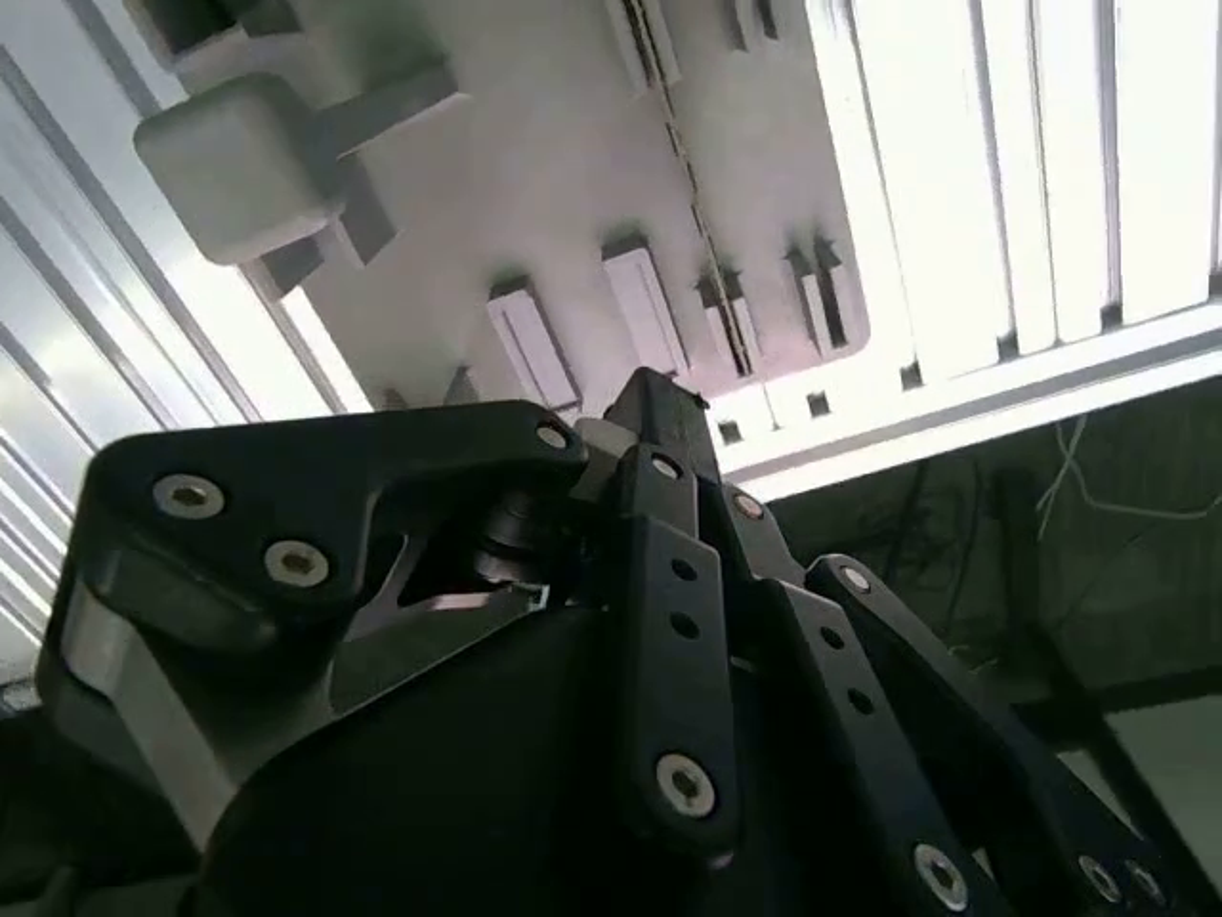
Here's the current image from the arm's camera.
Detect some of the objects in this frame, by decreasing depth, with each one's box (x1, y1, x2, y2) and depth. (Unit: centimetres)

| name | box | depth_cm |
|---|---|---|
| white ceiling light | [487, 288, 579, 409] | 30.1 |
| white ceiling light | [981, 0, 1056, 353] | 30.0 |
| white ceiling light | [603, 245, 687, 374] | 28.7 |
| white ceiling light | [853, 0, 1012, 380] | 26.0 |
| white ceiling light | [1115, 0, 1218, 323] | 25.4 |
| white ceiling light | [1035, 0, 1109, 342] | 25.0 |

